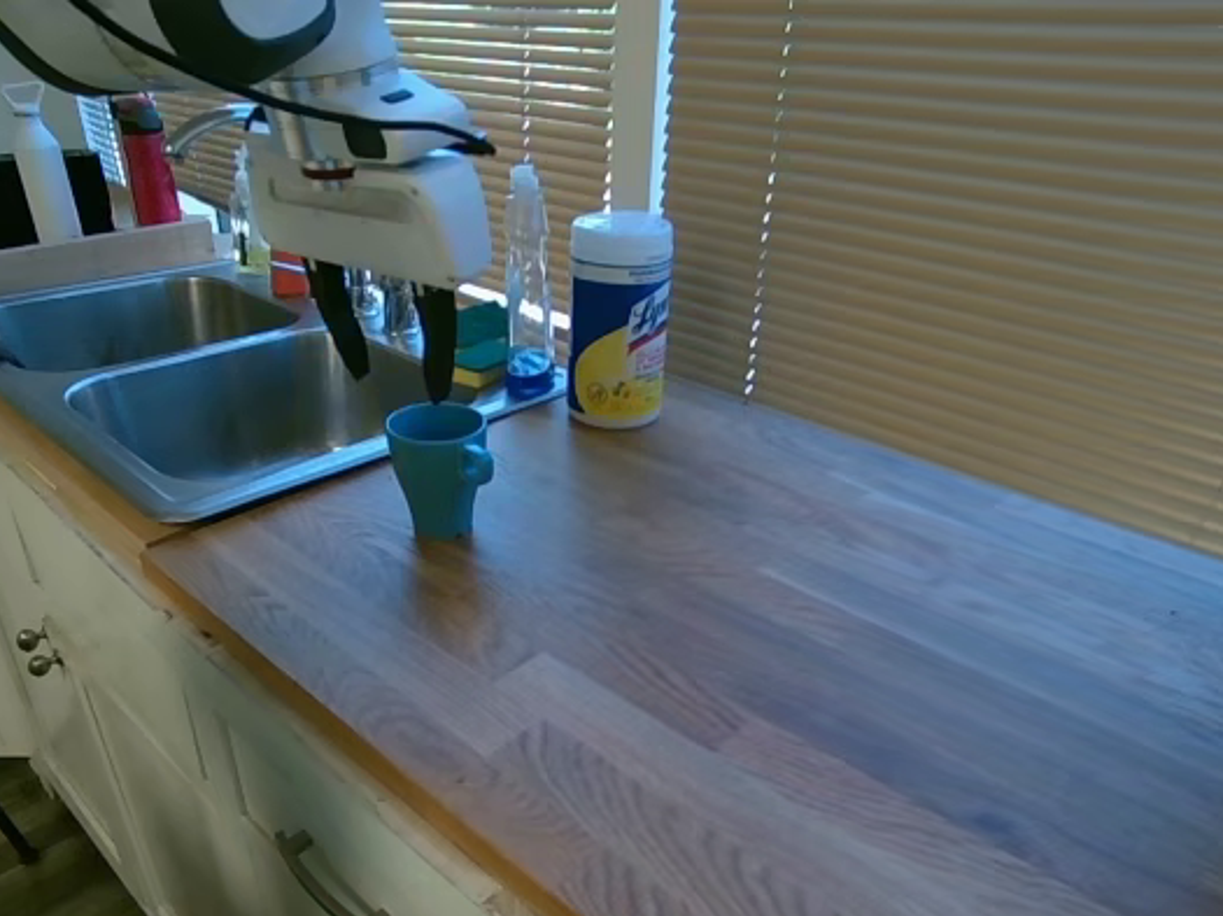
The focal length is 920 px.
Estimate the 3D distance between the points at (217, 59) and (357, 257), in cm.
17.6
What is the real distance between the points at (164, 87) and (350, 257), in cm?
15.8
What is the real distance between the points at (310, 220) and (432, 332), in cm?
11.4
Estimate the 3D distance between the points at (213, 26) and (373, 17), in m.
0.123
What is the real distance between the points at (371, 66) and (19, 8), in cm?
18.0
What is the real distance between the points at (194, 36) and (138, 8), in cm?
2.8
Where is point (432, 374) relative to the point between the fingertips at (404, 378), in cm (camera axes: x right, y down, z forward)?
2.7, 0.5, -4.3
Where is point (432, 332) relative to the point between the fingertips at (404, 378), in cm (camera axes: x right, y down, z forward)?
3.0, -1.8, -6.9
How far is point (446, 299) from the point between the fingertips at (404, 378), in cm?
9.4
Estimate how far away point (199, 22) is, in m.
0.437
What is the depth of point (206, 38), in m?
0.443
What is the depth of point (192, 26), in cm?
43.7
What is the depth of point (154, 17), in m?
0.437
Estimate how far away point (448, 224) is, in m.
0.548
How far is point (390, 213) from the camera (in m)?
0.577
